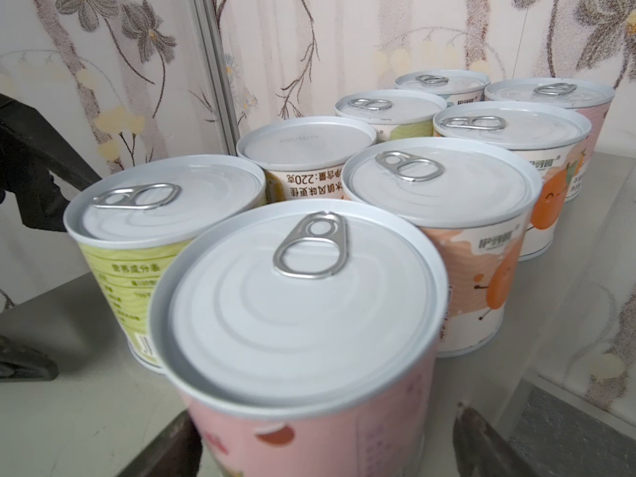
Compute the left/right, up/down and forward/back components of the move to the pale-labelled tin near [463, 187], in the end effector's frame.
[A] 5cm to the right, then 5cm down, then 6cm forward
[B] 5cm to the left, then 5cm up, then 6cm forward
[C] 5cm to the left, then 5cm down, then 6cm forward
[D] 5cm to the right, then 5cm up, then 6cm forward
[D] 5cm to the right, then 5cm up, then 6cm forward
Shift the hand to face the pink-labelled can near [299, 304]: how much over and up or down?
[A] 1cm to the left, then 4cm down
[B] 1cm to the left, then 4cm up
[B] 1cm to the left, then 4cm up
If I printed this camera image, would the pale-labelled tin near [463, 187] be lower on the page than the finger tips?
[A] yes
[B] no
[B] no
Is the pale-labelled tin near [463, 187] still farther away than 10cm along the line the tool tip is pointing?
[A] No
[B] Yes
[A] No
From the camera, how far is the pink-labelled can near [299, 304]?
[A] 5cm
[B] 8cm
[B] 8cm
